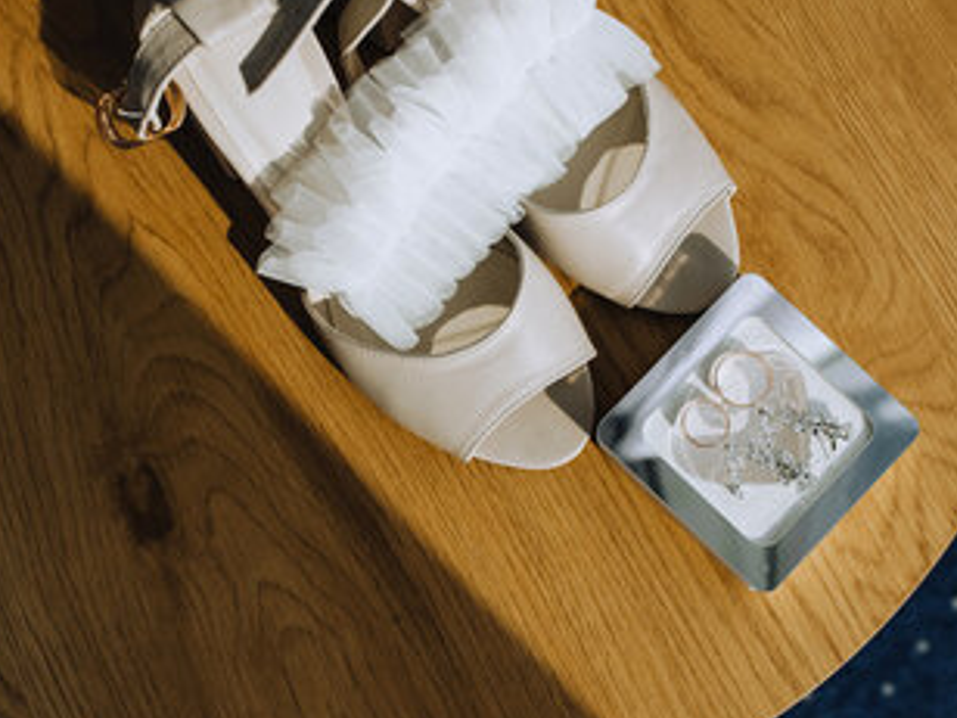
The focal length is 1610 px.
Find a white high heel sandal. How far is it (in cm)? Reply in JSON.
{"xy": [281, 147], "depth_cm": 55.3}
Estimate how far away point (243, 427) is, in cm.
57.5
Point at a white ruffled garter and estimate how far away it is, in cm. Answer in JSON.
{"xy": [455, 132], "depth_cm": 54.2}
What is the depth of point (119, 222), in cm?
58.3
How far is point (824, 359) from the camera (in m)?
0.565
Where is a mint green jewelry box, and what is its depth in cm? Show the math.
Position in the image: (759, 439)
Edge pixels: (622, 399), (887, 467)
Size in pixels = √((887 − 622)² + (467 − 399)²) = 274 px
Physical size ≈ 9.5 cm
Depth = focal length × physical size ÷ size in pixels = 1610 × 9.5 ÷ 274 = 55.8 cm
